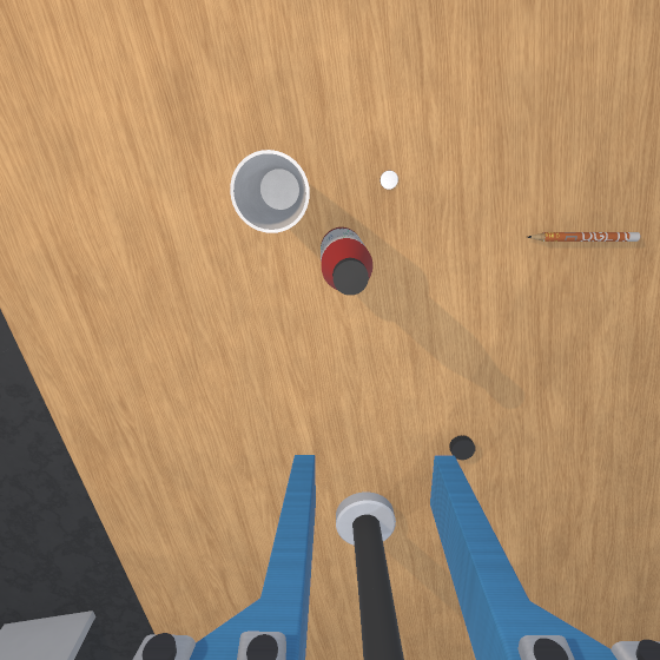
### Compute the norm of the vector from the surface at (58, 505) to the cup seen at (269, 191). (Unit: millimetres)
1734 mm

### Based on this photo, what's the distance between the cap seen at (462, 447) and the surface at (329, 229) (millimetres)?
355 mm

### So how far away from us is the cap seen at (462, 447) in this picture (millimetres)?
588 mm

### If I drew a straight line from the coin seen at (389, 179) to the bottle seen at (348, 269), how long would it be (millimetres)?
181 mm

